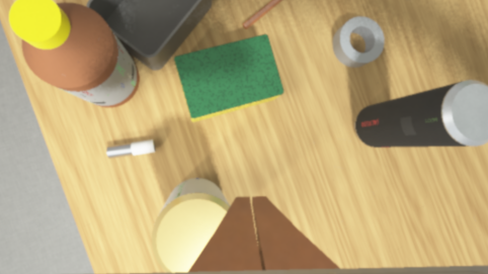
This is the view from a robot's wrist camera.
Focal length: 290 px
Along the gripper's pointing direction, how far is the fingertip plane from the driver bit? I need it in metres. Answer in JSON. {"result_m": 0.251}
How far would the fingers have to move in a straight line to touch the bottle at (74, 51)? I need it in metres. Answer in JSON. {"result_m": 0.161}
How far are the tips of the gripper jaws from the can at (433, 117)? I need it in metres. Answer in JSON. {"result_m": 0.189}
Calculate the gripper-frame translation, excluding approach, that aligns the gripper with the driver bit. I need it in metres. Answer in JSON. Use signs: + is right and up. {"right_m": 0.039, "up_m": 0.110}
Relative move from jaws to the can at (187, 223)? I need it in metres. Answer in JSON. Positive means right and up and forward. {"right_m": -0.040, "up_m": -0.053, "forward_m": 0.055}
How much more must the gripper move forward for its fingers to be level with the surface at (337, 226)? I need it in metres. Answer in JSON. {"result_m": 0.170}
